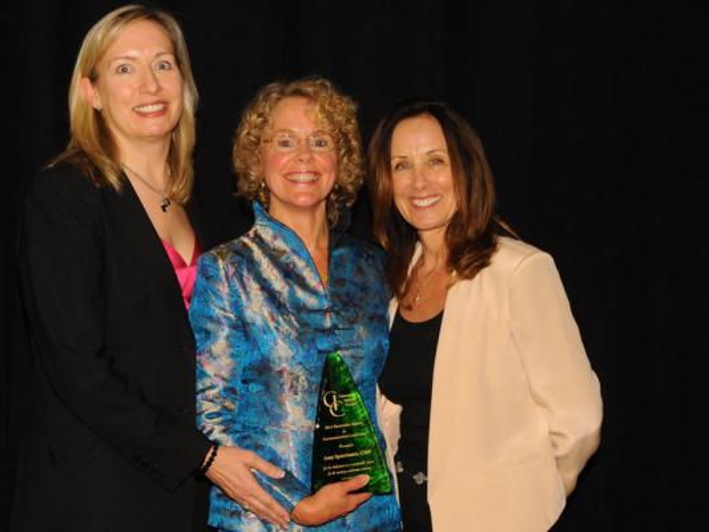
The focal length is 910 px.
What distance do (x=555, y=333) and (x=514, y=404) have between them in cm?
18

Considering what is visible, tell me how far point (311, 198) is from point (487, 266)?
41cm

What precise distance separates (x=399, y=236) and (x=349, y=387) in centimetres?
57

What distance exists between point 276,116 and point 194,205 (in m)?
0.36

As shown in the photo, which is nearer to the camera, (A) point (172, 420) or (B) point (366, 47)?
(A) point (172, 420)

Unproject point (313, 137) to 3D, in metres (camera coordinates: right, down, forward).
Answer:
(-0.09, -0.29, 2.03)

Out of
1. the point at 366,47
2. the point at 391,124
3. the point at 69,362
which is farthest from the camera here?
the point at 366,47

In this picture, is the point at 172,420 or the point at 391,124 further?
the point at 391,124

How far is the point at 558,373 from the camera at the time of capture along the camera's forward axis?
191cm

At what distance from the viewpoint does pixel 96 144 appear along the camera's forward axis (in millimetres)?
1973

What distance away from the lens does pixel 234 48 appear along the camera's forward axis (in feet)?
8.96

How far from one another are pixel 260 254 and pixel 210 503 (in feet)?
1.77

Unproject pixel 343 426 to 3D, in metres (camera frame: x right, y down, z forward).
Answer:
(-0.02, 0.32, 1.83)

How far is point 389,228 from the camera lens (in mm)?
2283

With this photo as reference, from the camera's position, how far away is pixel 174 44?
2060 mm

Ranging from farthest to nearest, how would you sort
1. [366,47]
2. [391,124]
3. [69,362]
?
[366,47] > [391,124] > [69,362]

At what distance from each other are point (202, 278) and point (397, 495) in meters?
0.63

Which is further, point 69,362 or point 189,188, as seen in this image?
point 189,188

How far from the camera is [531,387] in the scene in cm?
194

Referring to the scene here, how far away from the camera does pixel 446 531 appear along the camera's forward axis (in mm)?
1914

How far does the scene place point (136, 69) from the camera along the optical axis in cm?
198

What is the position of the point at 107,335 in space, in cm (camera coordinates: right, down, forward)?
(-51, 14, 184)

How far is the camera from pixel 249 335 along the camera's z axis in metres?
1.86
